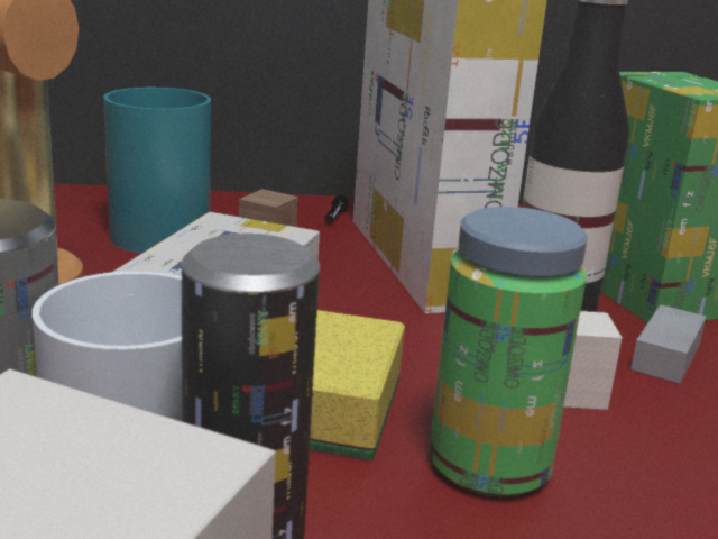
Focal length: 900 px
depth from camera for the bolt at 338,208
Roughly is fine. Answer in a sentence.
The bolt at 338,208 has a depth from the camera of 0.80 metres.
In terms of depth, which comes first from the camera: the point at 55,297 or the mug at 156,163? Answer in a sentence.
Between the mug at 156,163 and the point at 55,297, the nearer to the camera turns out to be the point at 55,297.
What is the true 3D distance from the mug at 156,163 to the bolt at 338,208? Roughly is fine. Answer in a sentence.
The mug at 156,163 and the bolt at 338,208 sit about 0.19 metres from each other.
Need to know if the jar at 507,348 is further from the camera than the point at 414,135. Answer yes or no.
no
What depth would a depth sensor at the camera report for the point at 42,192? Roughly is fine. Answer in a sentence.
In camera coordinates, the point at 42,192 has a depth of 0.55 metres.
